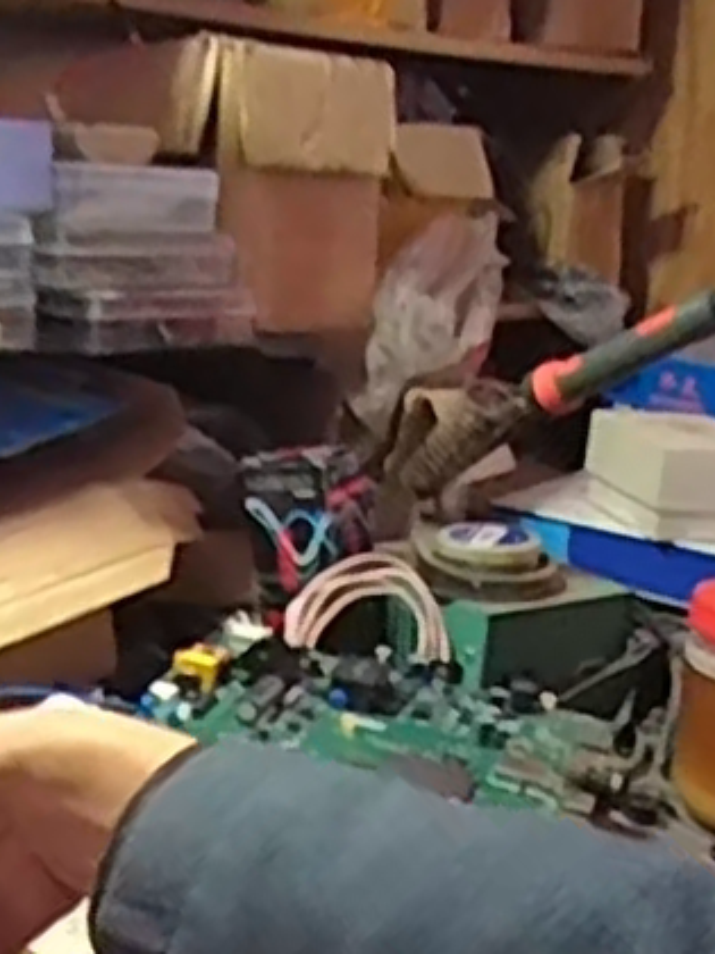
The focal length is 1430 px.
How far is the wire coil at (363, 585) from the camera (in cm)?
73.8
